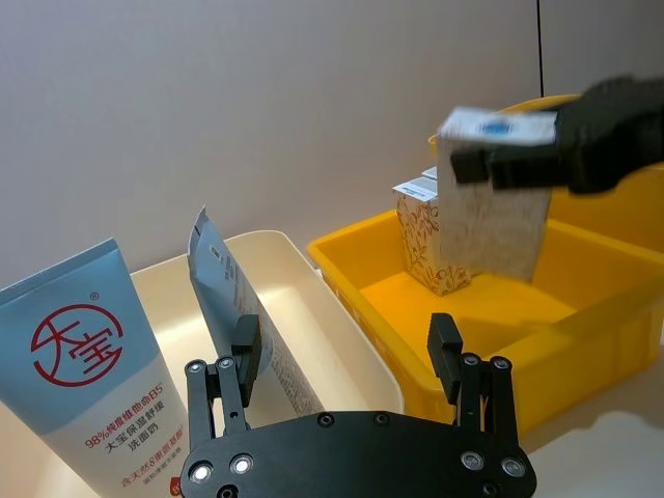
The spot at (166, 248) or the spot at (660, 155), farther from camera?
The spot at (166, 248)
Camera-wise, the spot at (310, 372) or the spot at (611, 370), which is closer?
The spot at (611, 370)
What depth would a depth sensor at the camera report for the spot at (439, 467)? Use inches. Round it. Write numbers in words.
Four inches
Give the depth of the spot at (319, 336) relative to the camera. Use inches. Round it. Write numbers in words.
Fifteen inches
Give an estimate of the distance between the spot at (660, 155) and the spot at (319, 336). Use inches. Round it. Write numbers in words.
Eleven inches
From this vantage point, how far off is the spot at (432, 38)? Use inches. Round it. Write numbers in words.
Nineteen inches
